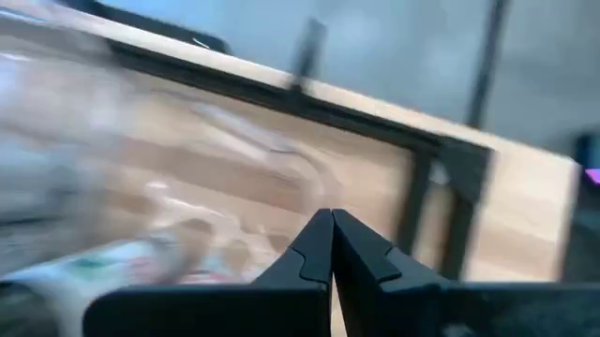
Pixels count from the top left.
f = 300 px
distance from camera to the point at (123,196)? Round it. Around 30 centimeters.
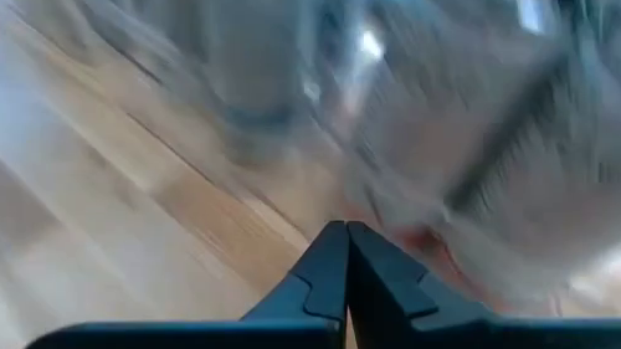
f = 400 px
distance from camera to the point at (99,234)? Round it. Around 23 centimeters.
